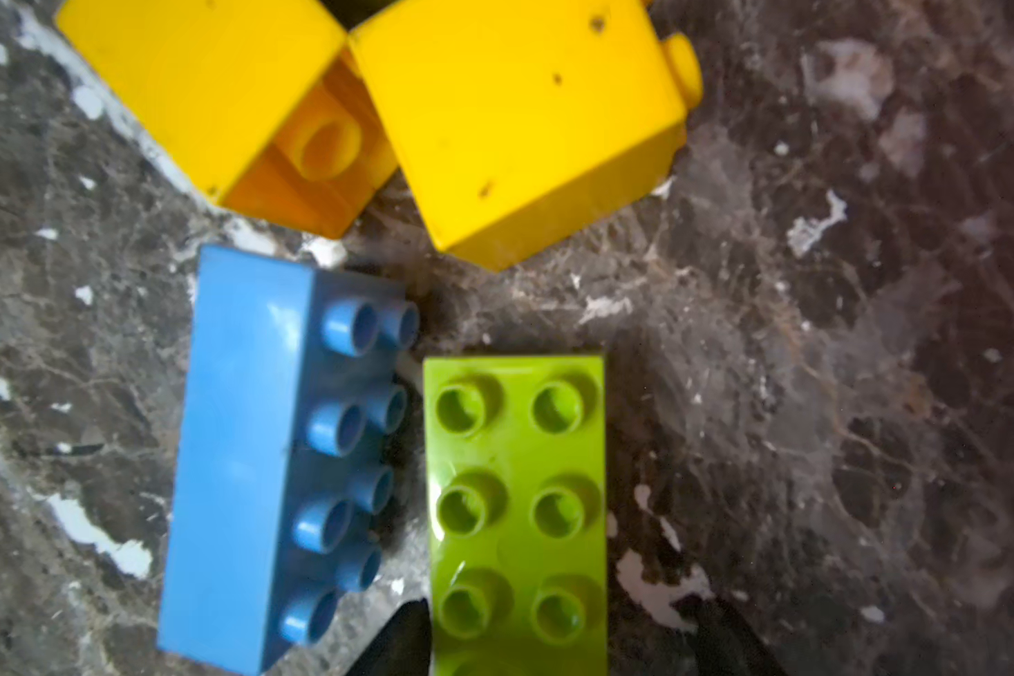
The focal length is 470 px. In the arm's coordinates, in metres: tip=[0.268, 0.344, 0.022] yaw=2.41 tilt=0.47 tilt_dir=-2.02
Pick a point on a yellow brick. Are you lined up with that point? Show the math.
Yellow brick: at (535, 98)
Spot straight below the gripper: (555, 625)
Gap right in the image ≈ 0.002 m
Gap up in the image ≈ 0.085 m
Image right, in the arm's axes = (cos(yaw), sin(yaw)) = (cos(2.41), sin(2.41)) = (-0.744, 0.668)
Image up, in the arm's axes = (-sin(yaw), cos(yaw)) = (-0.668, -0.744)
Move = gap right * image right + gap up * image up = 0.002 * (-0.744, 0.668) + 0.085 * (-0.668, -0.744) = (-0.058, -0.062) m
Target = tip + move = (0.268, 0.344) + (-0.058, -0.062) = (0.210, 0.282) m
Distance to move = sqrt((-0.058)^2 + (-0.062)^2) = 0.085 m
Lined up (within 0.02 m)? 0.085 >= 0.02, so no
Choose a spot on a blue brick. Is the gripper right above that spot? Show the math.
Blue brick: at (282, 493)
Spot straight below the gripper: (555, 625)
Gap right in the image ≈ -0.040 m
Gap up in the image ≈ 0.031 m
Image right, in the arm's axes = (cos(yaw), sin(yaw)) = (cos(2.41), sin(2.41)) = (-0.744, 0.668)
Image up, in the arm's axes = (-sin(yaw), cos(yaw)) = (-0.668, -0.744)
Move = gap right * image right + gap up * image up = -0.040 * (-0.744, 0.668) + 0.031 * (-0.668, -0.744) = (0.009, -0.050) m
Target = tip + move = (0.268, 0.344) + (0.009, -0.050) = (0.277, 0.294) m
Distance to move = sqrt(0.009^2 + (-0.050)^2) = 0.051 m
Lined up (within 0.02 m)? 0.051 >= 0.02, so no
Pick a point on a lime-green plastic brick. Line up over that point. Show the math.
Lime-green plastic brick: at (517, 435)
Spot straight below the gripper: (555, 625)
Gap right in the image ≈ -0.004 m
Gap up in the image ≈ 0.039 m
Image right, in the arm's axes = (cos(yaw), sin(yaw)) = (cos(2.41), sin(2.41)) = (-0.744, 0.668)
Image up, in the arm's axes = (-sin(yaw), cos(yaw)) = (-0.668, -0.744)
Move = gap right * image right + gap up * image up = -0.004 * (-0.744, 0.668) + 0.039 * (-0.668, -0.744) = (-0.023, -0.032) m
Target = tip + move = (0.268, 0.344) + (-0.023, -0.032) = (0.245, 0.312) m
Distance to move = sqrt((-0.023)^2 + (-0.032)^2) = 0.039 m
Lined up before moving (within 0.02 m)? 0.039 >= 0.02, so no
